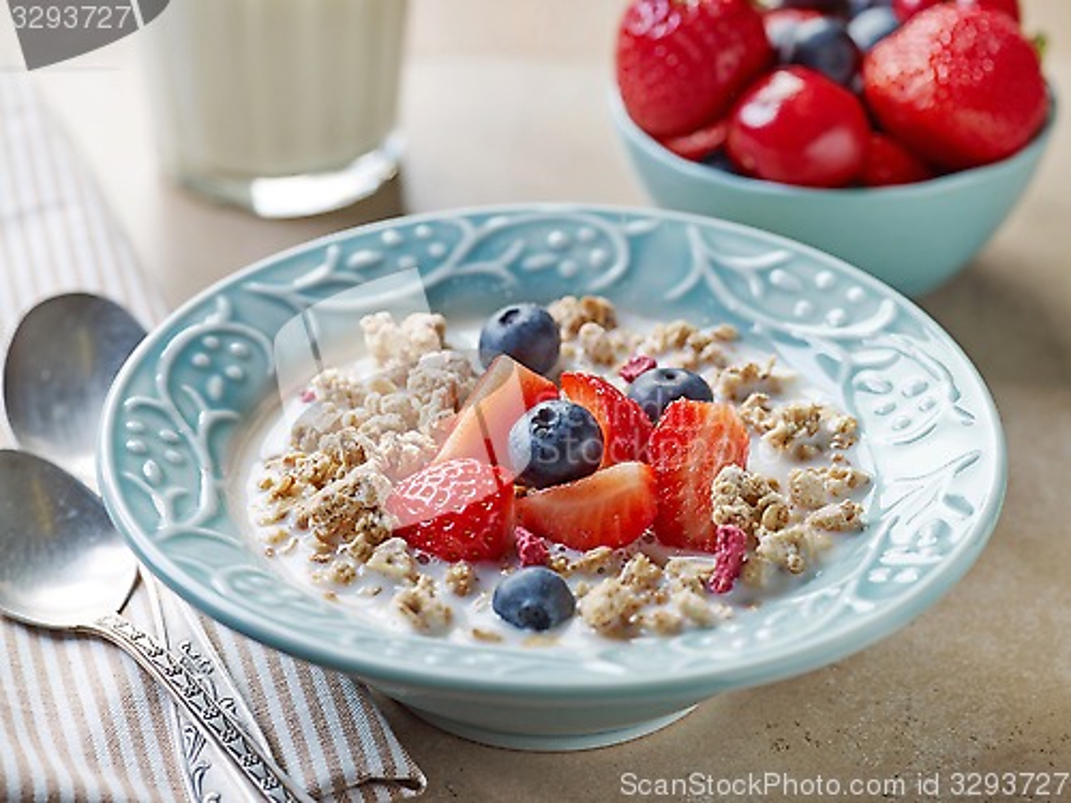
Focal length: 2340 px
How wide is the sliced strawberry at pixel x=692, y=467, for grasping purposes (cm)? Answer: 2.1
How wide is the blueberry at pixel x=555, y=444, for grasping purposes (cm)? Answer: 1.8
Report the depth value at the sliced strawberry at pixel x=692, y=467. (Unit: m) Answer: 0.509
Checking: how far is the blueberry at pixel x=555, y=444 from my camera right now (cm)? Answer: 50.2
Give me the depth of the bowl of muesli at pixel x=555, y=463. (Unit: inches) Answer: 19.8
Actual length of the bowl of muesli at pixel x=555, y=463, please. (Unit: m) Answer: 0.198
